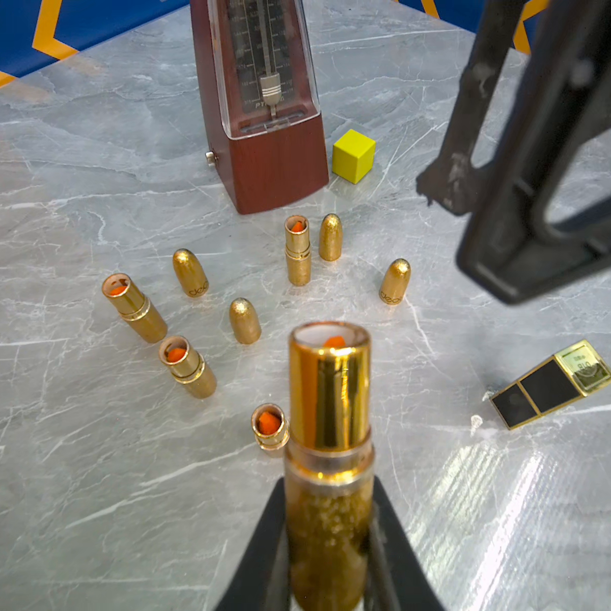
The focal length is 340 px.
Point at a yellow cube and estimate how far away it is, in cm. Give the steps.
Location: (353, 156)
Edge pixels: (333, 146), (372, 166)
Size in the image = sqrt((372 - 333)^2 + (166 - 146)^2) = 44 px
True size: about 4.1 cm
Depth = focal length * true size / size in the image = 340 * 4.1 / 44 = 31.7 cm
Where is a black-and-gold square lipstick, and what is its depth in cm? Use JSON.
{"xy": [552, 384], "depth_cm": 18.2}
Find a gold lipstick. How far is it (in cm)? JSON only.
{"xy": [331, 391], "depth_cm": 6.2}
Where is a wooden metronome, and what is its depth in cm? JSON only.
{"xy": [275, 170], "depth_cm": 28.8}
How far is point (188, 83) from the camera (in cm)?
40.6
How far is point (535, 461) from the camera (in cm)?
22.1
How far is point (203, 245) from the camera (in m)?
0.292
